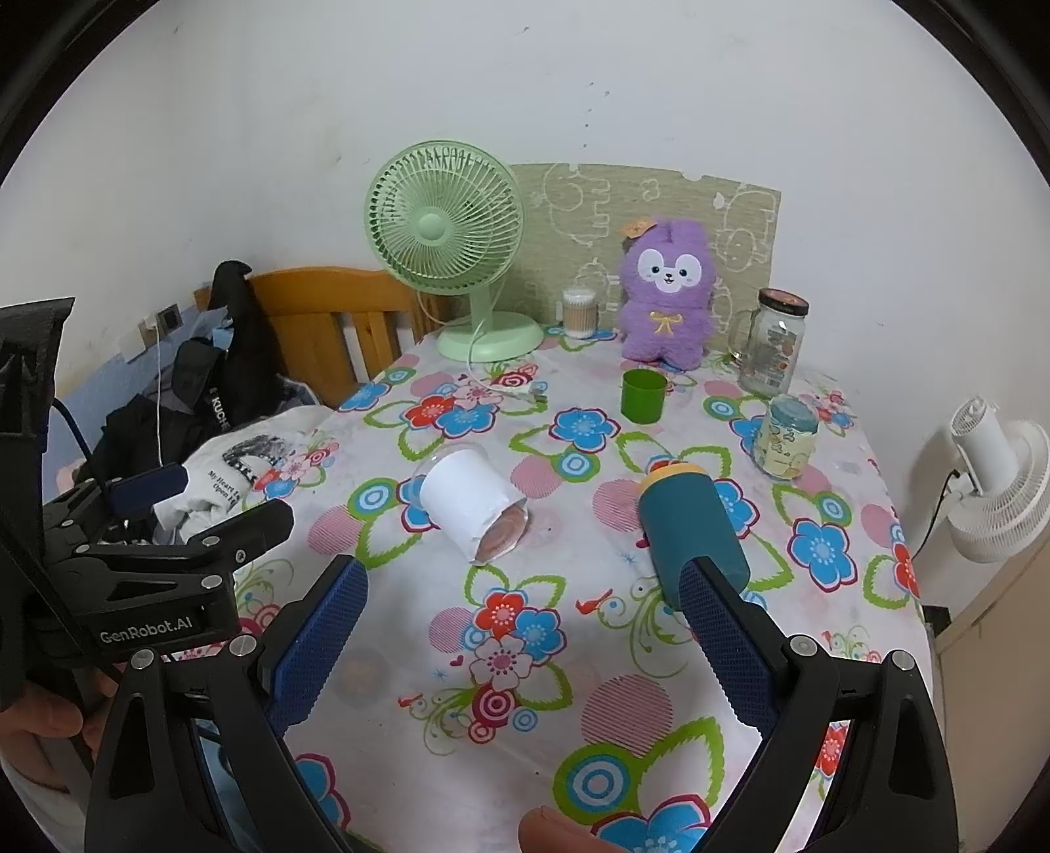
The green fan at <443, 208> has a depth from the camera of 420 mm.
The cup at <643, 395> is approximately 49 mm in width.
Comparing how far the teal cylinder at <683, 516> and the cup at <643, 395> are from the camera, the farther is the cup.
